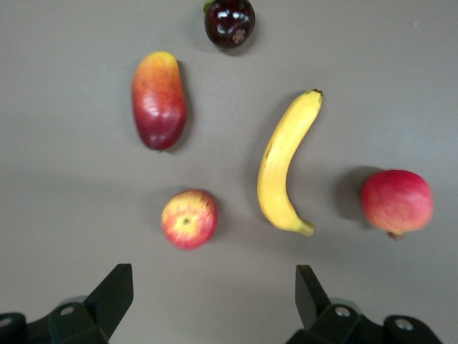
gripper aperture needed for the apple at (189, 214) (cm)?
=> 6.8 cm
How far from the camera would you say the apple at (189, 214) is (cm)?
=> 33.8 cm
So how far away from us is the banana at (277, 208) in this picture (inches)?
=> 14.0 in
